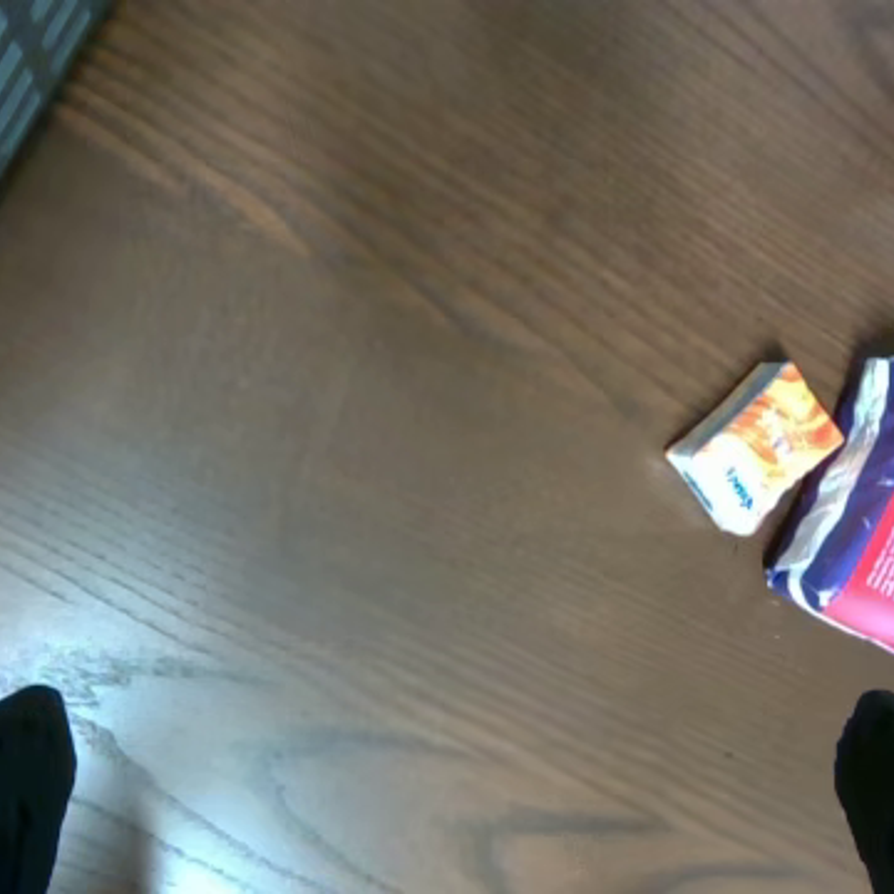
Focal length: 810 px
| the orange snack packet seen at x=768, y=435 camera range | 38.3 centimeters |
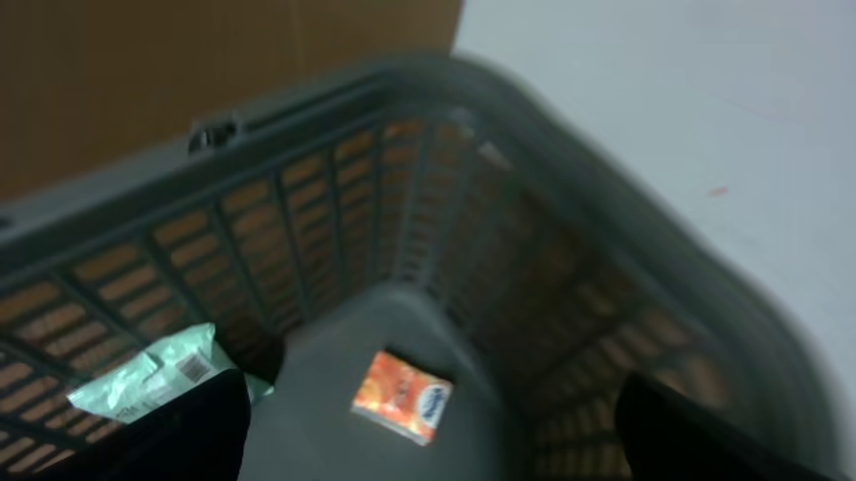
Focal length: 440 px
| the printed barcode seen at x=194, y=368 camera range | 28.3 centimeters |
